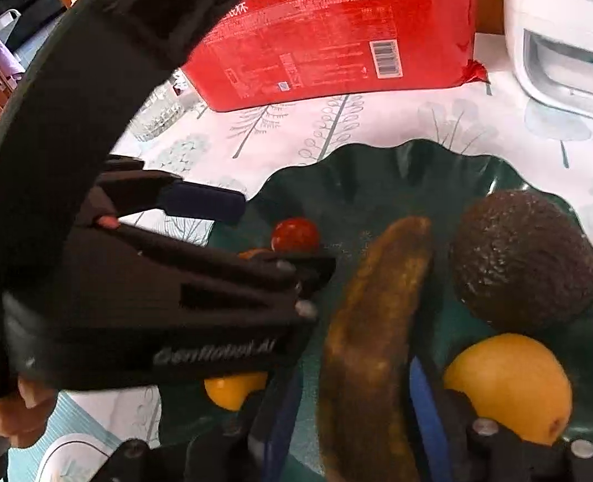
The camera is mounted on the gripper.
Let me check the distance from the yellow fruit at (513,386) to the point at (266,447). Answer in centimeters. Reply in plain English.
Answer:
The yellow fruit at (513,386) and the point at (266,447) are 7.8 centimeters apart.
What's the distance from my viewpoint to the browned banana at (377,375) (centimeters)? Reply in plain English.
Answer:
As far as I can tell, the browned banana at (377,375) is 11.5 centimeters from the camera.
Give me the range from the camera to the yellow fruit at (513,386). Answer in centimeters. Reply in plain English.
Answer:
Looking through the camera, the yellow fruit at (513,386) is about 8.4 centimeters away.
